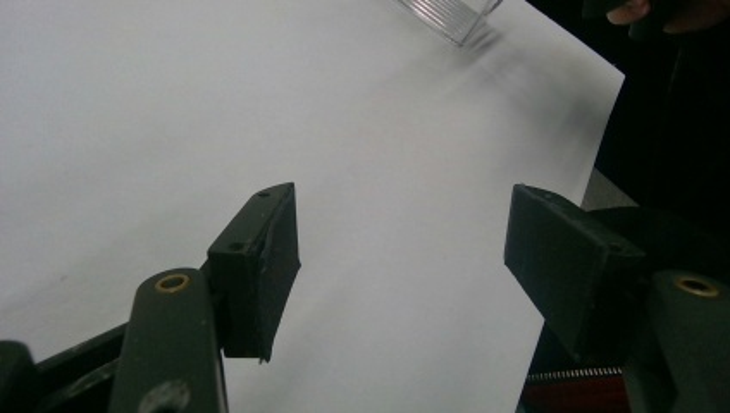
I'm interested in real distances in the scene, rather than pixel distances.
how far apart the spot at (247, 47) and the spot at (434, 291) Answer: Around 19.7 cm
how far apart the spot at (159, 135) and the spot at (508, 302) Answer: Around 21.0 cm
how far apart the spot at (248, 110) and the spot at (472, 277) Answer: Around 16.2 cm
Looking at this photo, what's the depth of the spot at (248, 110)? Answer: Around 21.8 cm
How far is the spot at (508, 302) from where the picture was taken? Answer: Around 21.3 cm
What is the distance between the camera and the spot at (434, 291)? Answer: Around 19.9 cm
